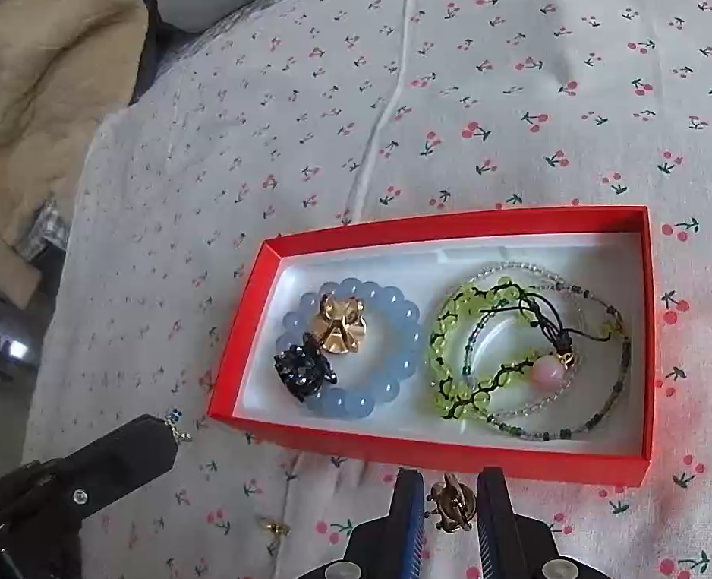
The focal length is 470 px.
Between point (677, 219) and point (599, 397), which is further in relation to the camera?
point (677, 219)

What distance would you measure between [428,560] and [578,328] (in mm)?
113

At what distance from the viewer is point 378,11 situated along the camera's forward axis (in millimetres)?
365

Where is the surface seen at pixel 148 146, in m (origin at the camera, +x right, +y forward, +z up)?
(-0.266, 0.532, 0.185)

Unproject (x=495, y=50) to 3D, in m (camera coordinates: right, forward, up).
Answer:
(0.089, 0.294, 0.174)

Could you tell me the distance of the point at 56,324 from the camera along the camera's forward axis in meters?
0.57

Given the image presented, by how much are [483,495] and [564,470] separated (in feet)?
0.17

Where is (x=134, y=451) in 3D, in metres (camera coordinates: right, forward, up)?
(-0.076, 0.136, -0.049)

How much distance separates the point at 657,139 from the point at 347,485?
0.23 metres

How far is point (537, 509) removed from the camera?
15.6cm

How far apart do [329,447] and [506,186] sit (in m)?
0.16

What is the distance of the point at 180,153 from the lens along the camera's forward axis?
0.48 metres

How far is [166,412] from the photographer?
289mm

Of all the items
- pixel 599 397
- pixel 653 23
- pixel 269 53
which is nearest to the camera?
pixel 599 397

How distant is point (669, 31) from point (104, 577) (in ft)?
1.81

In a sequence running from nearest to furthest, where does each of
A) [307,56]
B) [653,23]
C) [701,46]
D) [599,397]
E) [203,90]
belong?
1. [599,397]
2. [701,46]
3. [653,23]
4. [307,56]
5. [203,90]

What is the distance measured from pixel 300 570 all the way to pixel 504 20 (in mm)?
374

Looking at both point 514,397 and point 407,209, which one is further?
point 407,209

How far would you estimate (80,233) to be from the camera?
0.62 m

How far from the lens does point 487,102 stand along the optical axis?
0.26 meters

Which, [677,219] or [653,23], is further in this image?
[653,23]

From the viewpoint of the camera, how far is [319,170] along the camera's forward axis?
0.32m

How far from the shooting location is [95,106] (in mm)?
729
